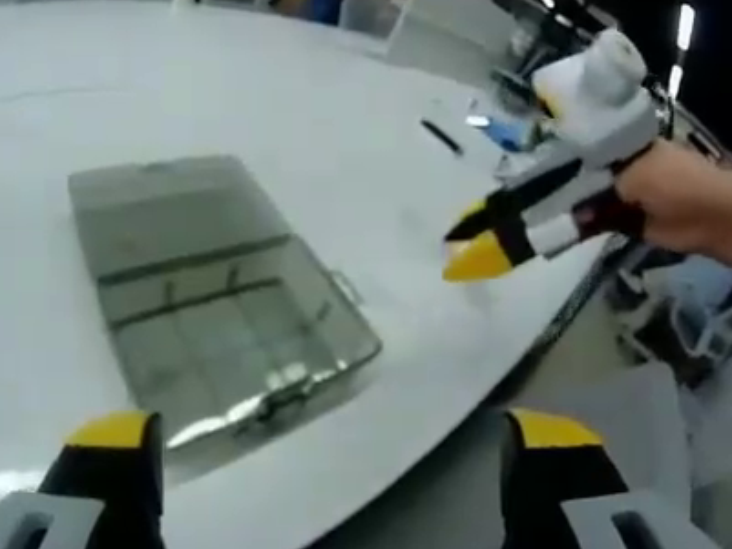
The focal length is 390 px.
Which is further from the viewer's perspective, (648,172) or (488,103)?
(488,103)

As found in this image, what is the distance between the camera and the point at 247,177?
1.118 feet

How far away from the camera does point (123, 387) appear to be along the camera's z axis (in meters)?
0.204

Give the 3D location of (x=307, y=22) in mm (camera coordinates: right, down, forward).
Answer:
(-185, -875, 1136)

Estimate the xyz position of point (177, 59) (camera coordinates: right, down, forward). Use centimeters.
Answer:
(-32.2, -37.5, 54.3)

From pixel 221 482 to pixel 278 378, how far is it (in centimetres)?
8.8

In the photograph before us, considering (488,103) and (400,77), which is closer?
(400,77)

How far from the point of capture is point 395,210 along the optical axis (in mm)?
485

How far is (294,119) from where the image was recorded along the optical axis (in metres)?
0.543

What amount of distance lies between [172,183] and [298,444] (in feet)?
0.799

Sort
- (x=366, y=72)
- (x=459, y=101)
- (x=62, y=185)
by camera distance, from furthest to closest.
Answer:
(x=459, y=101), (x=366, y=72), (x=62, y=185)

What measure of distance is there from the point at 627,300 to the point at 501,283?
8.869 ft

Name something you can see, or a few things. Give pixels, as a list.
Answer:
- smoky clear box (249, 347)

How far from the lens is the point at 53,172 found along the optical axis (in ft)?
0.905

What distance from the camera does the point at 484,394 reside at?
1.125ft

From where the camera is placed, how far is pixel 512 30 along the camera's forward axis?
1.350m

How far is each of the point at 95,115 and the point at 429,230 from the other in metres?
0.447

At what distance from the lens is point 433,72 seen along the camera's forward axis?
4.147 ft
